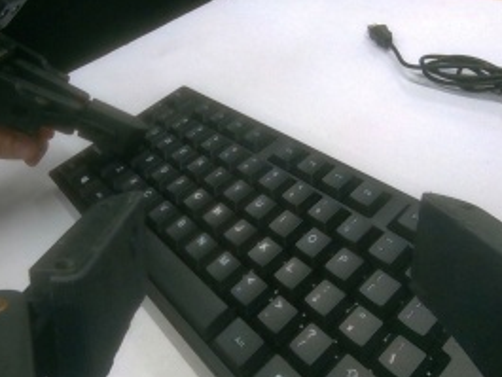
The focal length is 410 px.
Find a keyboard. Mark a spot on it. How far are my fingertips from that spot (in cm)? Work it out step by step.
Where the fingertips would meet: at (274, 213), depth ≈ 11.2 cm
Keyboard: at (283, 232), depth ≈ 20.6 cm
Forward = object depth - fingertip depth = 20.6 - 11.2 = 9.4 cm
Right of the fingertips ≈ 1.2 cm
Down from the fingertips ≈ 1.5 cm
Total distance = sqrt(forward^2 + right^2 + down^2) = sqrt(9.4^2 + 1.2^2 + 1.5^2) = 9.6 cm
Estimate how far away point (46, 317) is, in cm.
6.5
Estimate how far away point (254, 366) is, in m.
0.17
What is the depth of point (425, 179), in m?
0.24
